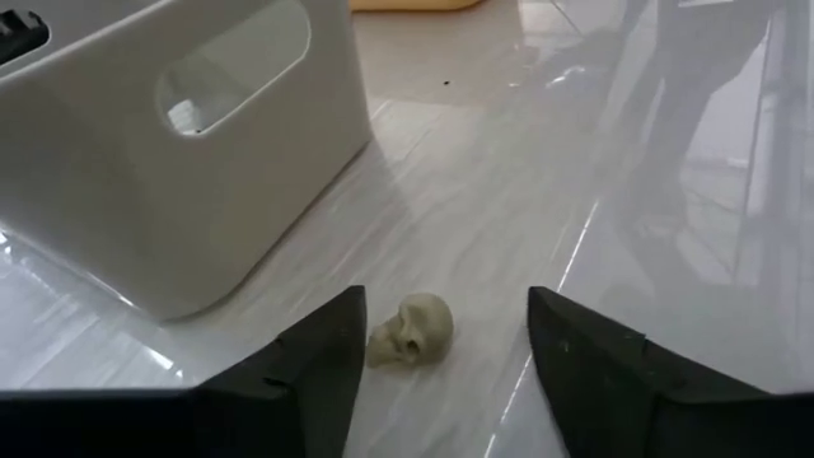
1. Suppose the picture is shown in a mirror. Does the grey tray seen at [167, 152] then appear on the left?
No.
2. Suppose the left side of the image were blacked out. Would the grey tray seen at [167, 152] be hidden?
Yes.
